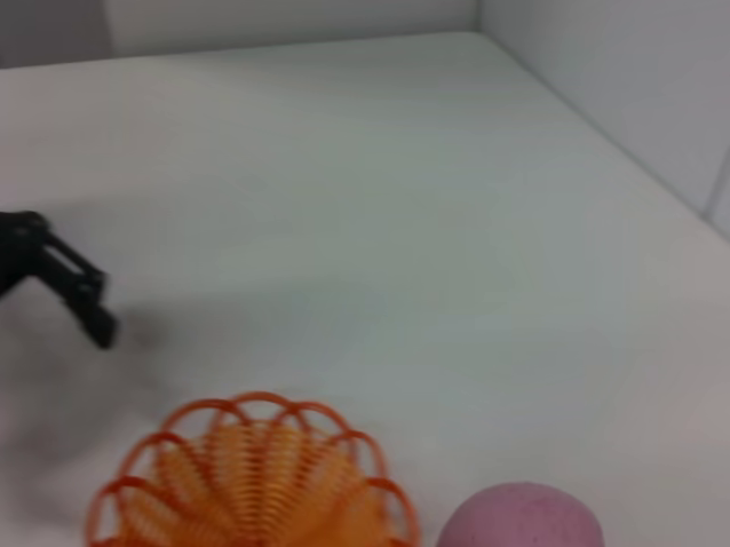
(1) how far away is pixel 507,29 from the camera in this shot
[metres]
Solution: about 0.736 metres
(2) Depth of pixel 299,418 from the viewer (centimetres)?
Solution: about 31.4 centimetres
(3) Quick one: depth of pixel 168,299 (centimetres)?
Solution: about 43.2 centimetres
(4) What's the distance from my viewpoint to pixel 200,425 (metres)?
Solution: about 0.359 metres
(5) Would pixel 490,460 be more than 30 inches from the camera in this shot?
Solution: no
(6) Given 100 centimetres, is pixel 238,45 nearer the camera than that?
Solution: yes
